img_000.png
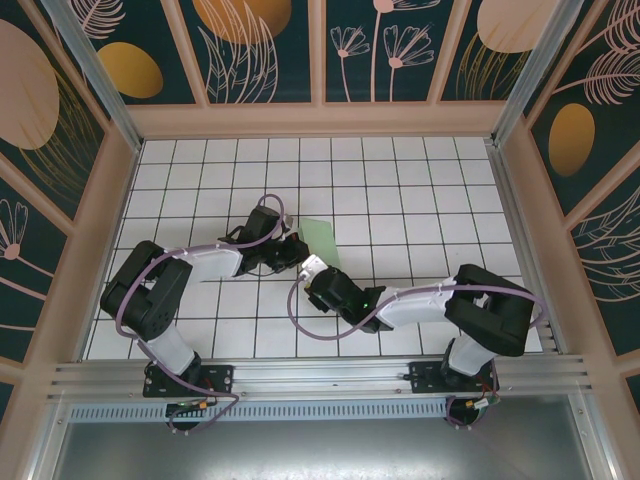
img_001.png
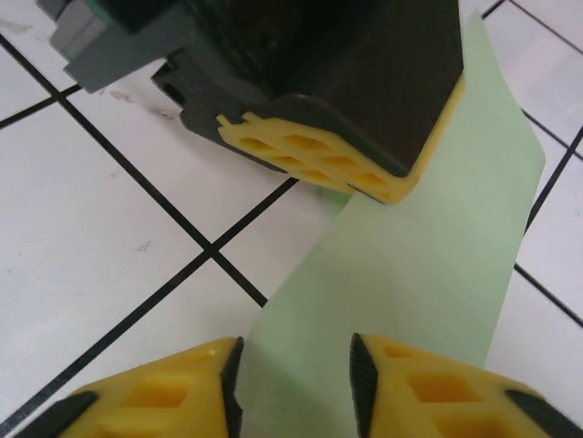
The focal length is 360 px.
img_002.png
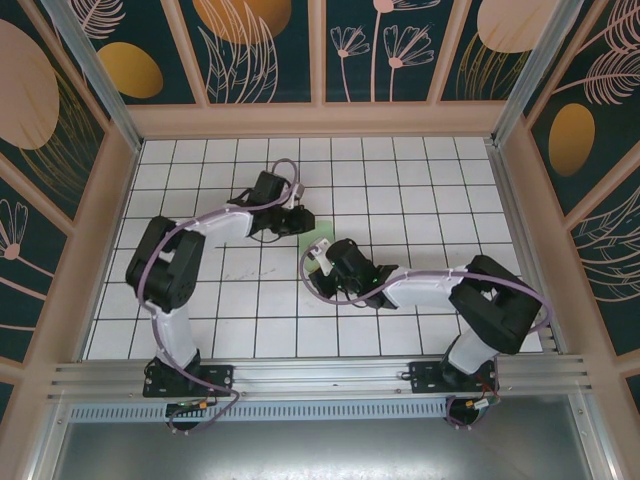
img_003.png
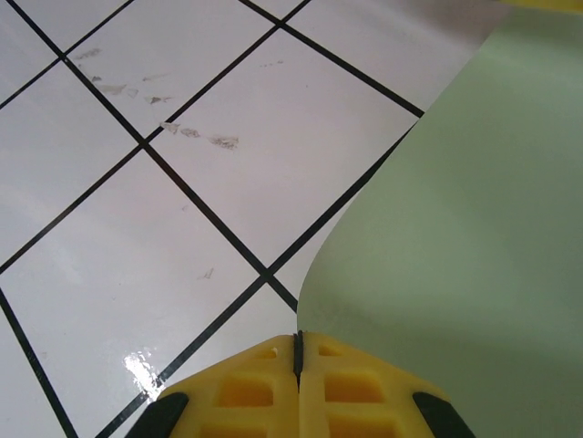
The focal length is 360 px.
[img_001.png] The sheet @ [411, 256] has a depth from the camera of 6 inches.
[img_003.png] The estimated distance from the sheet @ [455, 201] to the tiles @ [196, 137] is 5 inches.
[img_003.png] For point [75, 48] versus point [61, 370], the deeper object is point [75, 48].
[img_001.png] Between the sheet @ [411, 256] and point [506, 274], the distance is 2 inches.
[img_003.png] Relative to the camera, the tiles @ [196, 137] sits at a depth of 7 inches.
